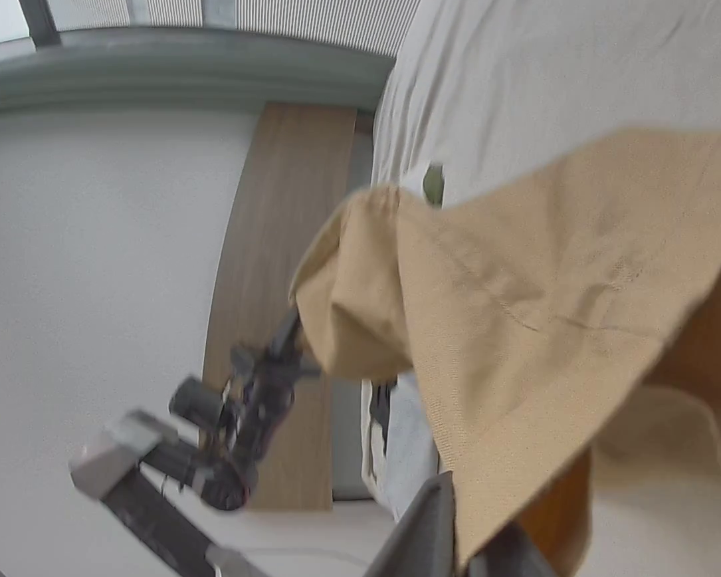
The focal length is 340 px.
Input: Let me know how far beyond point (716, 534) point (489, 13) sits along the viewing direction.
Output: The difference in camera distance, point (489, 13) minus point (716, 534), is 29.5 cm.
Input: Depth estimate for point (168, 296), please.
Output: From the viewpoint of this photo, point (168, 296) is 112.5 cm away.
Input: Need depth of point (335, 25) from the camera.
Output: The camera is separated from point (335, 25) by 115.2 cm.
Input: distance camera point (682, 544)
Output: Point (682, 544) has a depth from the camera of 9.5 cm.
